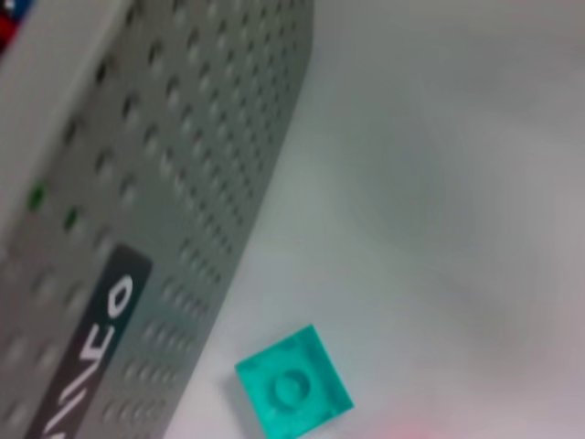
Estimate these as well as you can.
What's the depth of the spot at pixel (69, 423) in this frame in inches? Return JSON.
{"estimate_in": 4.4}
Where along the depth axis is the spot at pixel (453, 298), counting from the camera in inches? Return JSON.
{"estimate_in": 8.3}
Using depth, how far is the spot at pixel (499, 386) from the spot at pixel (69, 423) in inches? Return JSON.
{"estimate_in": 6.0}
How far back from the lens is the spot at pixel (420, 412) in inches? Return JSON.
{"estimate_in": 8.0}
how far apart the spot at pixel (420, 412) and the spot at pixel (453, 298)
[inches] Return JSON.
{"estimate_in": 1.7}
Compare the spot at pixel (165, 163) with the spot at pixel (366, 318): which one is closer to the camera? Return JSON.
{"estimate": "spot at pixel (165, 163)"}
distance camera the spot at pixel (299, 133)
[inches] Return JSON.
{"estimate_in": 9.2}
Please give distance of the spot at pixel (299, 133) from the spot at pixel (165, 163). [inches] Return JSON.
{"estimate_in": 5.1}
